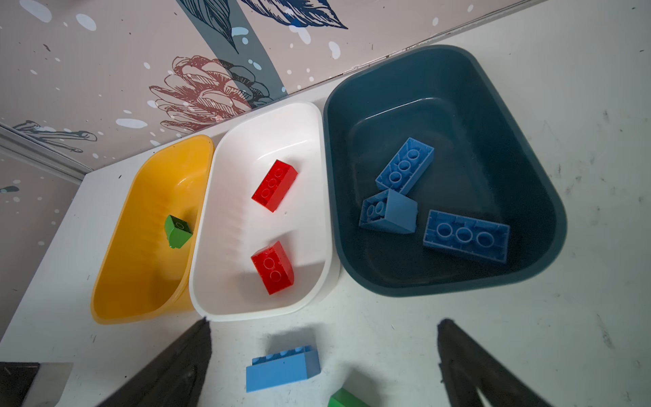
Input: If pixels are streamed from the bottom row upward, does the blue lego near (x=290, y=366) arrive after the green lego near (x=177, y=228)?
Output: No.
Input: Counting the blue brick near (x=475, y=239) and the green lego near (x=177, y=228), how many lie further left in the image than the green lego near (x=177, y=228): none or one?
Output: None.
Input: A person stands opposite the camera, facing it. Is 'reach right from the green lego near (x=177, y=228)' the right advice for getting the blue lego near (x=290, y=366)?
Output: No.
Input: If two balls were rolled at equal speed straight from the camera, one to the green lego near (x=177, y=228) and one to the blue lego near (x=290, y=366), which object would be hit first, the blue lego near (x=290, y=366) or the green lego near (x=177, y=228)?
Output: The blue lego.
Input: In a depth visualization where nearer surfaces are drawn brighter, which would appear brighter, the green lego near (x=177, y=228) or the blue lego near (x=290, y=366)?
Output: The blue lego.
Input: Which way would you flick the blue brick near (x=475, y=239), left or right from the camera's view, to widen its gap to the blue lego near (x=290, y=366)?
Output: Right.
